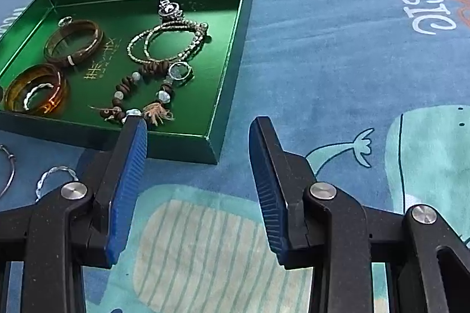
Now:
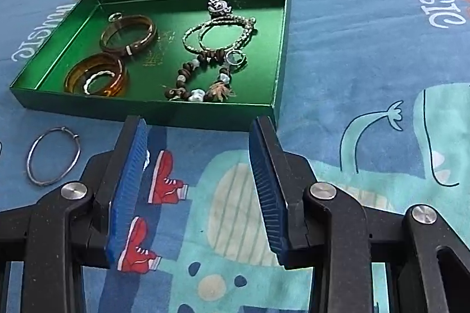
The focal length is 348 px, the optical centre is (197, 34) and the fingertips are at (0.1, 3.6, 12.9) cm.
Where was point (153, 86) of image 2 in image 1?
[90, 103]
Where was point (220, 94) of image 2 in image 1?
[155, 116]
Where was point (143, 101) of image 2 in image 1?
[74, 122]
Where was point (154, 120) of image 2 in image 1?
[88, 142]
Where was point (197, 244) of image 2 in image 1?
[121, 289]
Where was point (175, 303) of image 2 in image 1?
out of view
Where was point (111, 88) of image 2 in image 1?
[48, 102]
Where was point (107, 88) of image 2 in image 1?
[45, 102]
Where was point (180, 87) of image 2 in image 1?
[116, 106]
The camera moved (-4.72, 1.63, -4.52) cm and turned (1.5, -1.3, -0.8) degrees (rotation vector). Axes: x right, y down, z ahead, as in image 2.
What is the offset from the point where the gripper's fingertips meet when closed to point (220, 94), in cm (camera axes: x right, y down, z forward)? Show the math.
Same point in image 1: (155, 116)
Lens distortion: small
With the camera's turn undone = (155, 116) rotated by (-1.5, 1.3, 0.8) degrees = (162, 125)
Parallax in x = 162 − 220 = -58 px
Pixels from centre = 162 − 197 = -35 px
Depth = (focal length × move right − pixels from centre × move ahead) / parallax = (348 × (-4.72) − (-35) × (-4.52)) / (-58) = (-1642.56 − 158.2) / (-58) = -1800.76 / (-58) = 31.0 cm
Right of the camera = (x − centre x) × depth / focal length = (220 − 197) × 31.0 / 348 = 2.0 cm
Down from the camera = (y − centre y) × depth / focal length = (94 − 34) × 31.0 / 348 = 5.3 cm
From the fingertips = (right, down, depth) − fingertips = (2.0, 5.3, 31.0) − (0.1, 3.6, 12.9) = (1.9, 1.7, 18.1) cm
Would the fingertips close on that exact spot? no
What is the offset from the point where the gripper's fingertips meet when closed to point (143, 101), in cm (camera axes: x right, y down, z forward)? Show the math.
Same point in image 1: (74, 122)
Lens distortion: too large to triangulate
Depth by eye ≈ 29.7 cm
Right of the camera ≈ -4.8 cm
Down from the camera ≈ 5.9 cm
From the fingertips = (right, down, depth) − fingertips = (-4.8, 5.9, 29.7) − (0.1, 3.6, 12.9) = (-4.9, 2.3, 16.8) cm
Would the fingertips close on that exact spot? no
